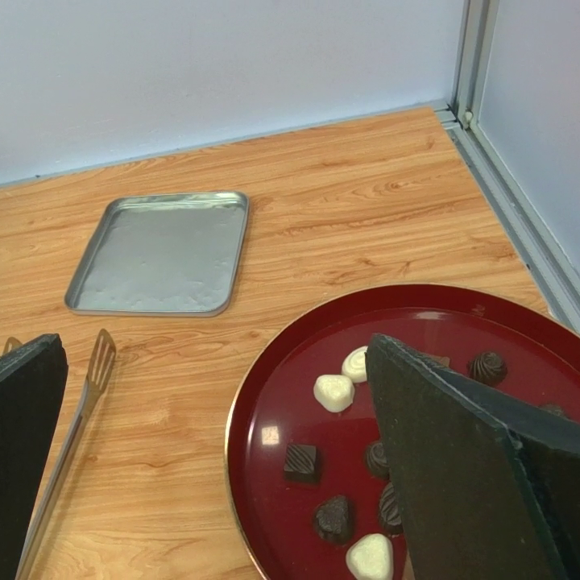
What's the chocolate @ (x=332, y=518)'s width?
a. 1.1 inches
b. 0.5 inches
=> a. 1.1 inches
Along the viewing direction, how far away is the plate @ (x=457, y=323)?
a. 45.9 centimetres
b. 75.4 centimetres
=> a. 45.9 centimetres
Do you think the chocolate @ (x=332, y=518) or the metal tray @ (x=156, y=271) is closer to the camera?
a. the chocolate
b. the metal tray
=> a. the chocolate
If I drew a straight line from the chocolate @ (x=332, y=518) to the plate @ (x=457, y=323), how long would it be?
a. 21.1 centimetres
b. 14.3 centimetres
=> a. 21.1 centimetres
